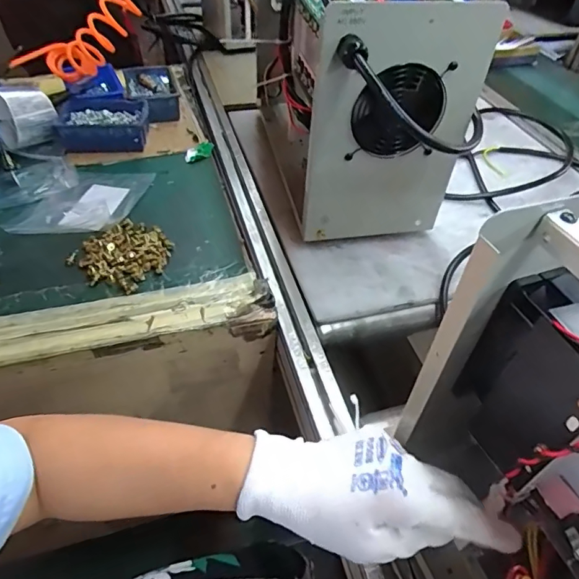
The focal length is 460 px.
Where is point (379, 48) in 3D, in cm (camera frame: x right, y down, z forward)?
(9.6, -25.7, 49.0)

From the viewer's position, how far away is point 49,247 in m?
0.629

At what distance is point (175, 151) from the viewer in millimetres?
821

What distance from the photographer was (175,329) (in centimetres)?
53.9

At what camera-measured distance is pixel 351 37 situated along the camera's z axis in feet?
1.525

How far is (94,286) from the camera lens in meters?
0.579

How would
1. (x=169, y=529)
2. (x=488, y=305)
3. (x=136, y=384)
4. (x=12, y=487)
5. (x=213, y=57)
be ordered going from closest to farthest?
1. (x=488, y=305)
2. (x=12, y=487)
3. (x=136, y=384)
4. (x=169, y=529)
5. (x=213, y=57)

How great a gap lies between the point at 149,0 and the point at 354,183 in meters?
1.728

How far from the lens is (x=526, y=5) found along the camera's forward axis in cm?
178.8

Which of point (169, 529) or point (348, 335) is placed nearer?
point (348, 335)

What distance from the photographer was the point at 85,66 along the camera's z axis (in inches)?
35.32

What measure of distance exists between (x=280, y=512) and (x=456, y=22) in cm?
49.6

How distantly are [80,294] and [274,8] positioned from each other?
602mm

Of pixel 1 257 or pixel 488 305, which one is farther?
pixel 1 257

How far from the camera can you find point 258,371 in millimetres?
635

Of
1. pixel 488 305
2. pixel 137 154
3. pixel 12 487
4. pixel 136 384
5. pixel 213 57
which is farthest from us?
pixel 213 57

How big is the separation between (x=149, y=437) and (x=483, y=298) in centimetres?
24.6

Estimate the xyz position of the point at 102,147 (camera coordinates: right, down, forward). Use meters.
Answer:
(-0.329, -0.249, 0.809)

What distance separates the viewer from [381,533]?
27.5 centimetres

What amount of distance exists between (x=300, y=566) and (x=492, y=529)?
43.5 cm

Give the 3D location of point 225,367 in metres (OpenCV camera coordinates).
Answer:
(-0.084, 0.104, 0.612)

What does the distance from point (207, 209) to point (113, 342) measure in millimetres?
262
